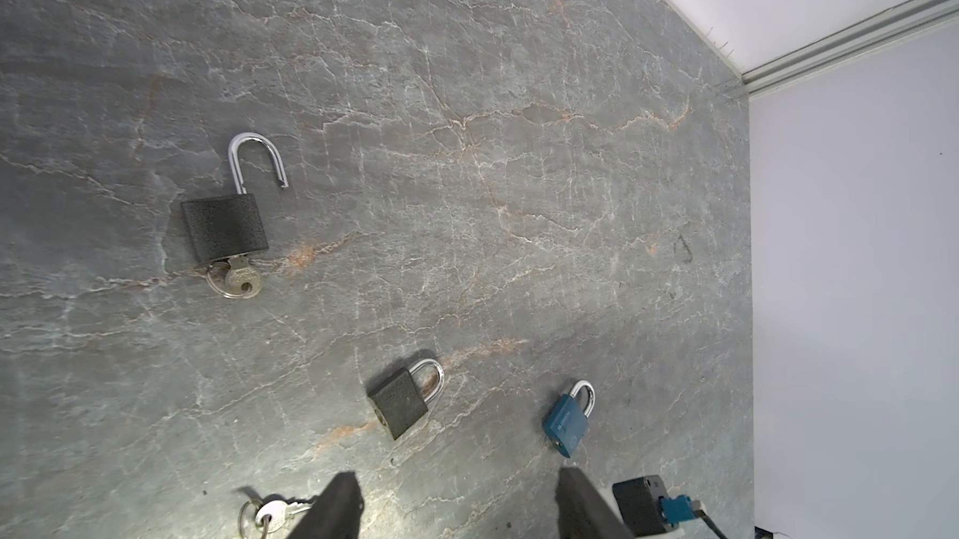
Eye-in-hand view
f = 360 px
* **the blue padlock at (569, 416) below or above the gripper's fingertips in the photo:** above
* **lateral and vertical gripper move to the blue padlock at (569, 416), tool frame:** right: 10 centimetres, down: 14 centimetres
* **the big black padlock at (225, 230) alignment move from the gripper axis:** left: 11 centimetres, up: 3 centimetres
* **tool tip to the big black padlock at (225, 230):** 16 centimetres
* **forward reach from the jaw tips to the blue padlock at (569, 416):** 17 centimetres
